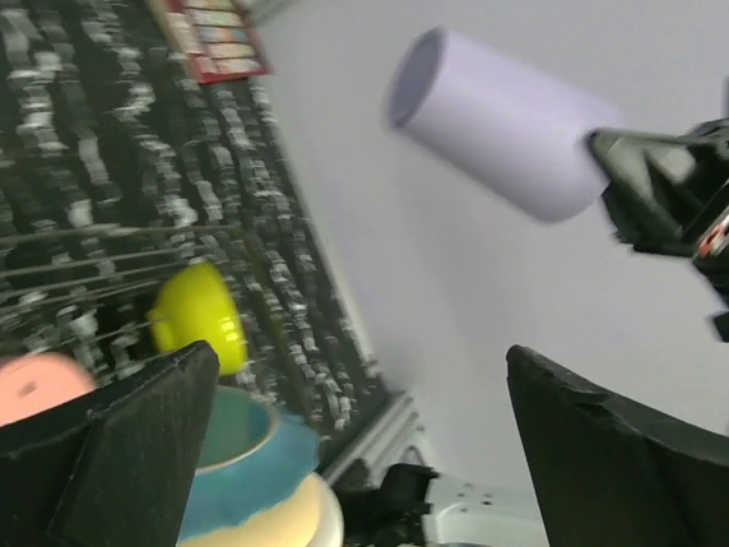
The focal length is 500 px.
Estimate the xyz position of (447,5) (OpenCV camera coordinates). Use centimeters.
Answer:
(12.6, -40.3, 75.1)

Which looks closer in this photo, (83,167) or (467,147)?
(467,147)

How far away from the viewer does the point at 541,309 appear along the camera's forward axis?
2.583 ft

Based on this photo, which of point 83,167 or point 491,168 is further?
point 83,167

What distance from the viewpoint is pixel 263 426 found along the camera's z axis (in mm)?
382

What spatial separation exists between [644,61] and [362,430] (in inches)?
25.73

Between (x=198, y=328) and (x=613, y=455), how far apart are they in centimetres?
38.9

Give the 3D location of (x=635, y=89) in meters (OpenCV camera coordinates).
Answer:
(0.367, -0.249, 0.669)

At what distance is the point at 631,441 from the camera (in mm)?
79

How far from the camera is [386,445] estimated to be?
80.4cm

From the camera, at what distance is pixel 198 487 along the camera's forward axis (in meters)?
0.310

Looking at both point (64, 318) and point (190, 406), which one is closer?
point (190, 406)

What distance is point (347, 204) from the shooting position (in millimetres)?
893

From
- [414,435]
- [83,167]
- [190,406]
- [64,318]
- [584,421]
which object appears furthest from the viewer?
[414,435]

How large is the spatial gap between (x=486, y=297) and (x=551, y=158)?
0.548 m

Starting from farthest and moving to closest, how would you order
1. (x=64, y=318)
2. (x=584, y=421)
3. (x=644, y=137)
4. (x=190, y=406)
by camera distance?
1. (x=64, y=318)
2. (x=644, y=137)
3. (x=190, y=406)
4. (x=584, y=421)

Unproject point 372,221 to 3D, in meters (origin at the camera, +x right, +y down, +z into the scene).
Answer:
(0.015, -0.092, 0.879)

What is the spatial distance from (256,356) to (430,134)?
1.347 feet

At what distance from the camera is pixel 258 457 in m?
0.344

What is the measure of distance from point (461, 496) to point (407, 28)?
67.8 cm

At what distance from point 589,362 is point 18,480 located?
0.822m

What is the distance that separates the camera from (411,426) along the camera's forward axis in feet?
2.915

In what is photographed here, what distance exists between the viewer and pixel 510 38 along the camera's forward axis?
0.724 metres
